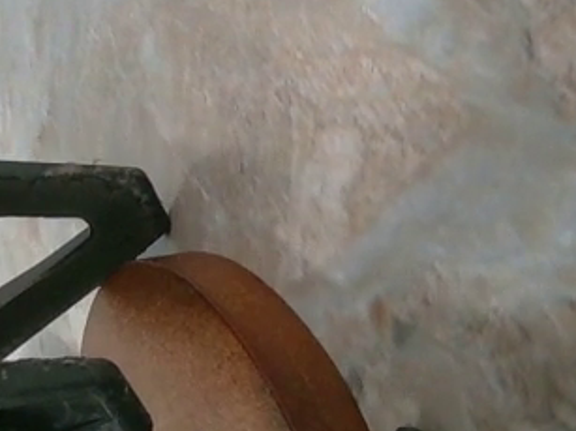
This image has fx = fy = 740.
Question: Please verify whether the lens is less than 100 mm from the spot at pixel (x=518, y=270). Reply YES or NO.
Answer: YES

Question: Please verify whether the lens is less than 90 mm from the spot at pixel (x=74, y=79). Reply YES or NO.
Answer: NO

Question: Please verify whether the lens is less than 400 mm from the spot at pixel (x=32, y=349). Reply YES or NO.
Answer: YES

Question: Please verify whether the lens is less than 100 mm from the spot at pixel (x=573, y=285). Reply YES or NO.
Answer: YES

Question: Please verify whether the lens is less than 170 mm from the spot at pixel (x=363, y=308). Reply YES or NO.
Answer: YES

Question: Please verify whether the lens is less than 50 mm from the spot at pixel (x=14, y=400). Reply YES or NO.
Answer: NO

